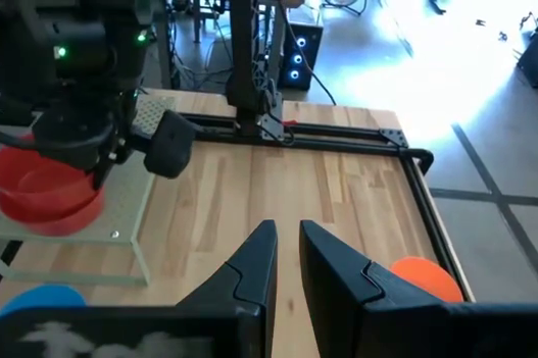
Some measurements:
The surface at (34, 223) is 17.5 cm above the work surface.
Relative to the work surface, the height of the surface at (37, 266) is 0.0 cm.
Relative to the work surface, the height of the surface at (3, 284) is 0.0 cm.
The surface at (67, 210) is 17.6 cm above the work surface.
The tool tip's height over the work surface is 42.3 cm.
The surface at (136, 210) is 13.6 cm above the work surface.
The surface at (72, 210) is 17.3 cm above the work surface.
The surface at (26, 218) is 17.7 cm above the work surface.
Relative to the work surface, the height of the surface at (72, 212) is 16.9 cm.
